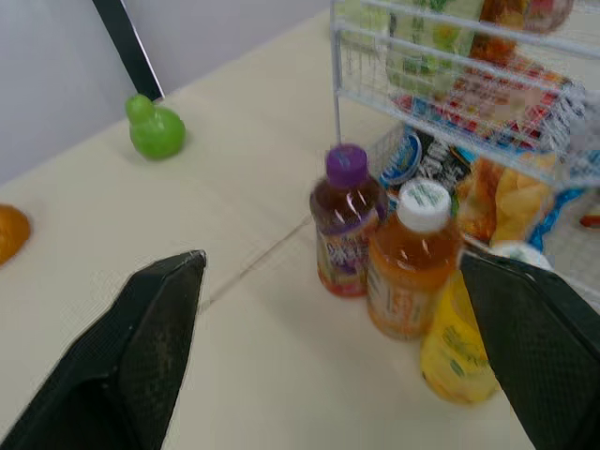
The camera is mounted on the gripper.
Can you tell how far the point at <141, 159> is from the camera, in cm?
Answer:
52.5 centimetres, roughly.
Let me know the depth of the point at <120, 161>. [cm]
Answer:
That's 52.8 centimetres.
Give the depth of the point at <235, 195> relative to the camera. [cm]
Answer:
Estimated at 45.7 centimetres.
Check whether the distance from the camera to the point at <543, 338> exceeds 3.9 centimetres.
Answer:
yes
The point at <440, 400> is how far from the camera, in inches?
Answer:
That's 11.2 inches.
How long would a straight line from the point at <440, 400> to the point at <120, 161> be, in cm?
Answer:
About 49.9 centimetres.
